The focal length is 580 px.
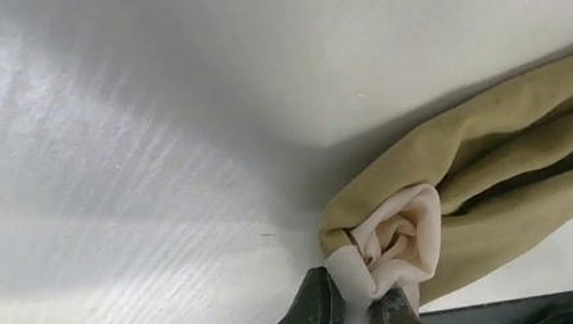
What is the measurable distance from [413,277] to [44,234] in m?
0.079

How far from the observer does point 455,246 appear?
17.1 cm

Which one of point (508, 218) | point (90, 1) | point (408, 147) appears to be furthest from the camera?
point (508, 218)

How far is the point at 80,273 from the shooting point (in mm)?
133

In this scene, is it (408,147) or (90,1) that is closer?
(90,1)

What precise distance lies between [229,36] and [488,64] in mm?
61

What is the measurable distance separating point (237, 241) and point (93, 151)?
0.176ft

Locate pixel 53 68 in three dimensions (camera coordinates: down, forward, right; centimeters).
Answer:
(-1.3, 8.7, -3.2)

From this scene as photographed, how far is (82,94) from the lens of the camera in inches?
3.64

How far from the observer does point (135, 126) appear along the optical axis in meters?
0.102

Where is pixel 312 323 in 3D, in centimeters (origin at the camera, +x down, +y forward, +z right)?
(2.8, 10.0, 0.5)

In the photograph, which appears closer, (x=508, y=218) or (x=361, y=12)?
(x=361, y=12)

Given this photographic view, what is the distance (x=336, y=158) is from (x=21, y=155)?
0.063m

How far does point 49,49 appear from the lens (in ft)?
0.277

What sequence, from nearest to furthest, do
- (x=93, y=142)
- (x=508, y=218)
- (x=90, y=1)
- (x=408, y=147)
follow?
(x=90, y=1) < (x=93, y=142) < (x=408, y=147) < (x=508, y=218)

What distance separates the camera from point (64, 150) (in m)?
0.100

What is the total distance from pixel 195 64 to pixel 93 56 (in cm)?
1.5

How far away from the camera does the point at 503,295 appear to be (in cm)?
31.5

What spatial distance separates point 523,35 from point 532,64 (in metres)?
0.013

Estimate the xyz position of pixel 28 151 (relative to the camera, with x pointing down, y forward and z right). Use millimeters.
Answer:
(-1, 98, -41)

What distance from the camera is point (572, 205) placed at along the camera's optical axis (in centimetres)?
17.6

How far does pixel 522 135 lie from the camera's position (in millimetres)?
146

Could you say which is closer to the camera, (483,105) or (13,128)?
(13,128)
